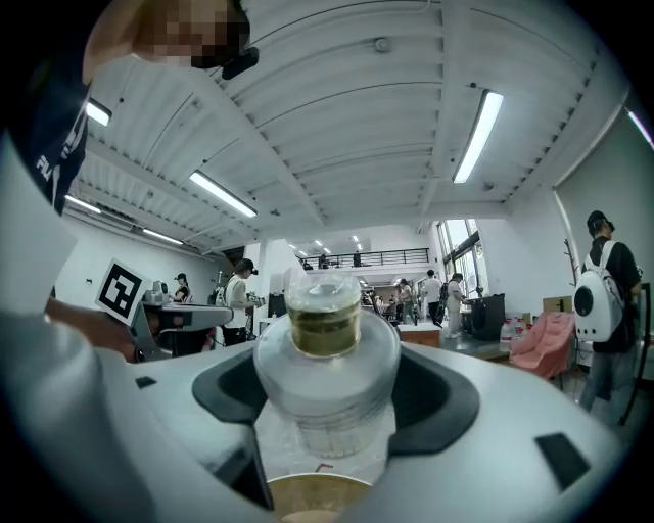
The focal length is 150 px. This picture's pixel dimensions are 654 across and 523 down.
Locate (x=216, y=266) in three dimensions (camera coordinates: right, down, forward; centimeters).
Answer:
(-421.4, 7.7, 498.3)

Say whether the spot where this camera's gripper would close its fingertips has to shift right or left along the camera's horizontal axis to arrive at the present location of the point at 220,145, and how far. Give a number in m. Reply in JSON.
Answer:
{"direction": "left", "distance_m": 1.317}

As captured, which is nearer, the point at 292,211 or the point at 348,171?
the point at 348,171

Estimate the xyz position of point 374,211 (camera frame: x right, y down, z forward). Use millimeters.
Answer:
(862, -1013, 2868)

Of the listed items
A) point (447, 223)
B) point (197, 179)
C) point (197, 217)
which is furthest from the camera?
point (447, 223)

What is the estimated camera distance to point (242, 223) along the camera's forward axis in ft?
10.87

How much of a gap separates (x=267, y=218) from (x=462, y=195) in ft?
12.73

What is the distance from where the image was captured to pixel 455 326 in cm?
273.9

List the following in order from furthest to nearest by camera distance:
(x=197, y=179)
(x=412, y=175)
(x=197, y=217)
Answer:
(x=197, y=217)
(x=412, y=175)
(x=197, y=179)

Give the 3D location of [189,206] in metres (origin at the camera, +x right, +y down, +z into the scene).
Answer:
(-2.849, -1.161, 2.400)

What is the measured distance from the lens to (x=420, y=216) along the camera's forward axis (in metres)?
2.56

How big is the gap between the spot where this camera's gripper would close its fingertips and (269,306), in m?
3.69

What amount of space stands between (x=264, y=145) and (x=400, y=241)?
4.65 m

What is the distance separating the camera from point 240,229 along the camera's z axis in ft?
10.87

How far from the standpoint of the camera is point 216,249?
4205 mm

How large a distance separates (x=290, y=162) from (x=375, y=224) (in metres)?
1.85

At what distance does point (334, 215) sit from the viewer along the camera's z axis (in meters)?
3.08

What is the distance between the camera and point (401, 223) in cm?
277.4

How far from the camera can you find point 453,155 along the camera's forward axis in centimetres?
141.2

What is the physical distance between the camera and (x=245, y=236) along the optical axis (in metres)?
3.55

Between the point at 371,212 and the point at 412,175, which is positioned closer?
the point at 412,175

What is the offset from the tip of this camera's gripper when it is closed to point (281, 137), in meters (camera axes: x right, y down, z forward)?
(-0.535, -1.468, 1.299)

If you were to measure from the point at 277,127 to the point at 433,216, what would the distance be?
2802mm

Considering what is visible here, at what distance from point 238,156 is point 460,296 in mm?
4585

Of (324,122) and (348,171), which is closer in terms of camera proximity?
(324,122)

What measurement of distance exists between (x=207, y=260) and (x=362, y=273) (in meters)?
5.48

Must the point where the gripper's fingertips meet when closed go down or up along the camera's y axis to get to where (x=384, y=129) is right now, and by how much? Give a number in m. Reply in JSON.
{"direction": "up", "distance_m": 1.482}
